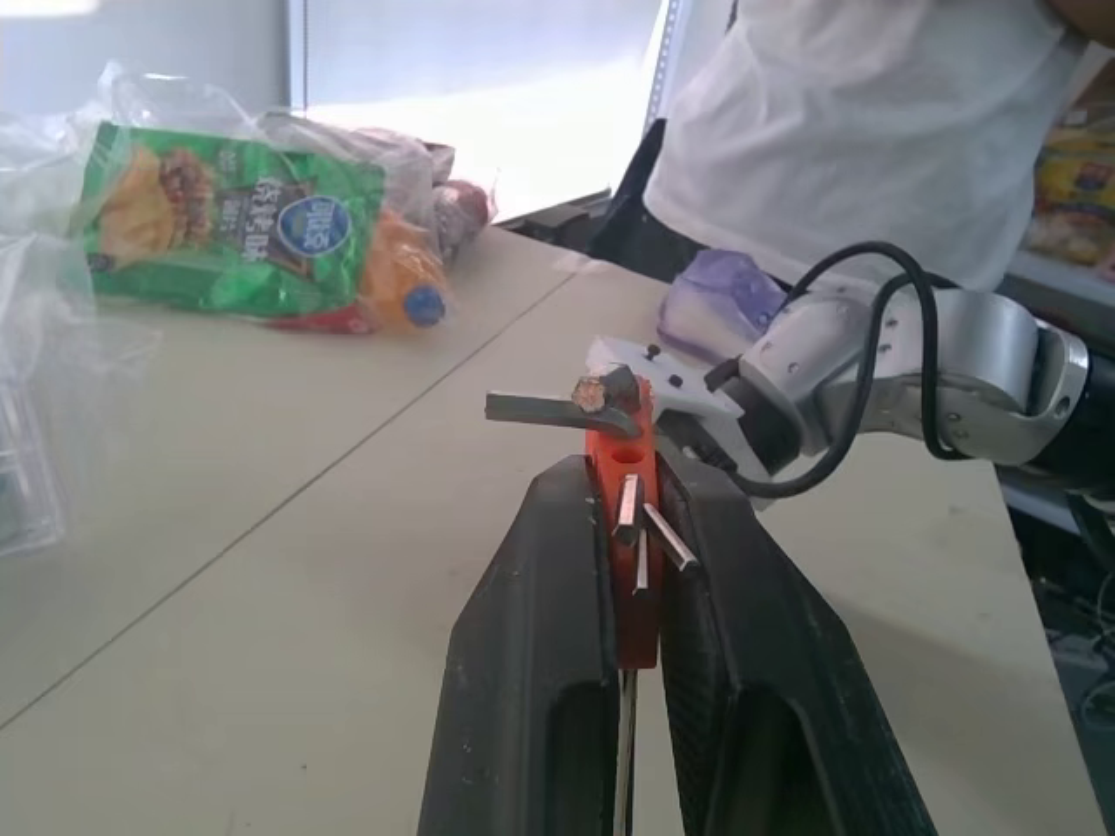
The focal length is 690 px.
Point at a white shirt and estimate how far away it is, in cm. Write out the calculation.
Position in the image: (871, 122)
Endpoints: (668, 126), (1040, 146)
Span in the image = sqrt((1040 - 668)**2 + (146 - 126)**2) = 373 px
Actual span ~ 38.2 cm
Distance from the camera = focal length * actual span / span in the image = 690 * 38.2 / 373 = 70.7 cm
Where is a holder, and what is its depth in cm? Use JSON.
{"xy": [631, 457], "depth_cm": 9.1}
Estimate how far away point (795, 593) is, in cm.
6.8
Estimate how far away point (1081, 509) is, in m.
0.312
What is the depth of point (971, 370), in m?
0.266
